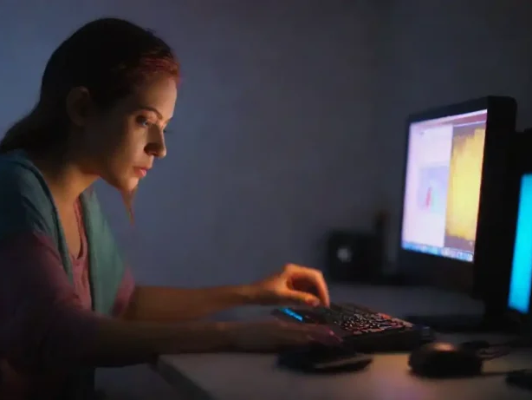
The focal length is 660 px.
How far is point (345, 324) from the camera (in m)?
1.074
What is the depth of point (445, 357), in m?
0.917
